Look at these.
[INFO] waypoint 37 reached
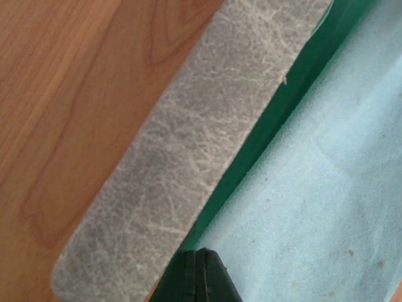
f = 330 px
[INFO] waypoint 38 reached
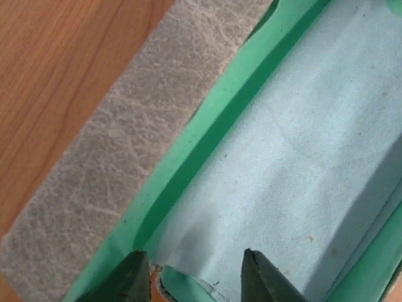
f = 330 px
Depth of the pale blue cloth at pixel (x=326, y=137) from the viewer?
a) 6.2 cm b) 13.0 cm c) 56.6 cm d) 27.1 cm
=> b
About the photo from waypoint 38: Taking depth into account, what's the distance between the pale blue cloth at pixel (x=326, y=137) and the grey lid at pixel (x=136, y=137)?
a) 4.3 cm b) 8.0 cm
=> b
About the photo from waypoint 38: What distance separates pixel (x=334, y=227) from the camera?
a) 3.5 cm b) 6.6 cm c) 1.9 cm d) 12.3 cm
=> d
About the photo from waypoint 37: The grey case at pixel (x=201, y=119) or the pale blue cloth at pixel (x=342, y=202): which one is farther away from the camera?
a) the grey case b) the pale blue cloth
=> b
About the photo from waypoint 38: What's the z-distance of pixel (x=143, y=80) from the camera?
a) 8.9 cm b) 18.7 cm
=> a
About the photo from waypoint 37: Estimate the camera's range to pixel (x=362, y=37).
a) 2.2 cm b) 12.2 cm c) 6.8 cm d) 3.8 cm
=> b
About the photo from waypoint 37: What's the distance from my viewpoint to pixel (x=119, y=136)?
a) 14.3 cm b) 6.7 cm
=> a
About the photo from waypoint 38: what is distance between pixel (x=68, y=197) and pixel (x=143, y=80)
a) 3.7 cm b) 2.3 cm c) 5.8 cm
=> a
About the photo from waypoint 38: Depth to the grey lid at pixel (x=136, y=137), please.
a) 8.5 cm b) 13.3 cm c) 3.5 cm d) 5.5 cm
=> a
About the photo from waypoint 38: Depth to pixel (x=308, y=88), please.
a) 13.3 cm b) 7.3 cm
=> a
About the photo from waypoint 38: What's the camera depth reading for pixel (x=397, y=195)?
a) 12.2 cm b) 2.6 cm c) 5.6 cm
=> a
